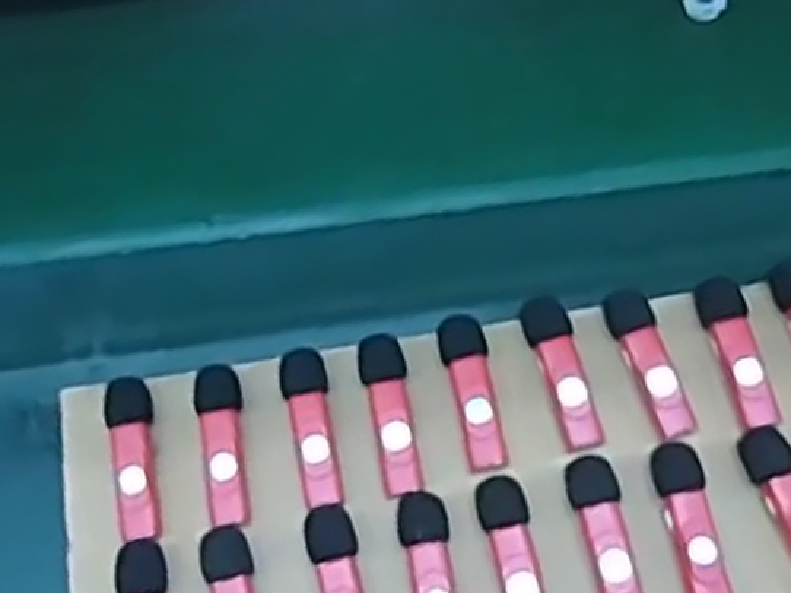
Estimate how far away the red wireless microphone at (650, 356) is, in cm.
48.0
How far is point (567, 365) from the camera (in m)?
0.475
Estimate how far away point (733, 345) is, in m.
0.475
